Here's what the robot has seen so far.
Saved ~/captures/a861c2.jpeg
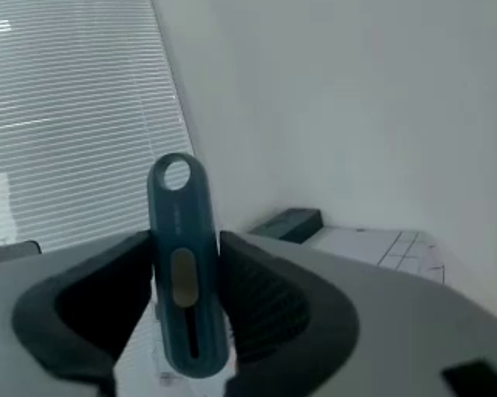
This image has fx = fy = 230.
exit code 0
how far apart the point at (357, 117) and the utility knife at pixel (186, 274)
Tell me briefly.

It comes to 0.690 m.

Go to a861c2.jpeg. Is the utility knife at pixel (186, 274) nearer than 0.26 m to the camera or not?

Yes.

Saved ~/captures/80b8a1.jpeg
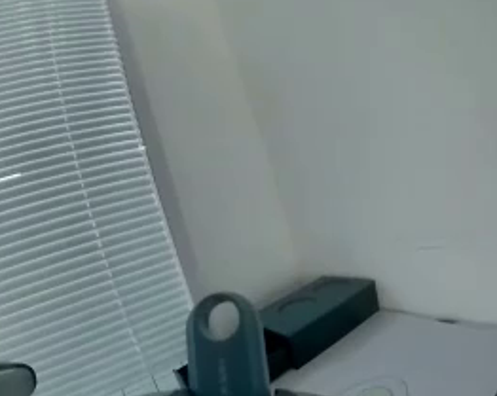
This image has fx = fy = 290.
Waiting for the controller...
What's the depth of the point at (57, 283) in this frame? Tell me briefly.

About 0.501 m.

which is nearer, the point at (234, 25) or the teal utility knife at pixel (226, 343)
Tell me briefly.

The closer one is the teal utility knife at pixel (226, 343).

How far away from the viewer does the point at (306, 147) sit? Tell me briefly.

Estimated at 0.630 m.

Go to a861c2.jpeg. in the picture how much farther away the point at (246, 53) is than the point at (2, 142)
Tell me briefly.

My estimate is 0.359 m.

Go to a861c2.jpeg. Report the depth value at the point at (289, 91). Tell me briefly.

Approximately 0.782 m.

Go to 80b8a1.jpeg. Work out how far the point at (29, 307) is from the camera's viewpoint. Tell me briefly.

That's 0.461 m.

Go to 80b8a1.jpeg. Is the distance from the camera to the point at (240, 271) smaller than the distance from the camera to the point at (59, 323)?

No.

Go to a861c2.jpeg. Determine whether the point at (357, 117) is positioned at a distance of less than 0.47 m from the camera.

No.

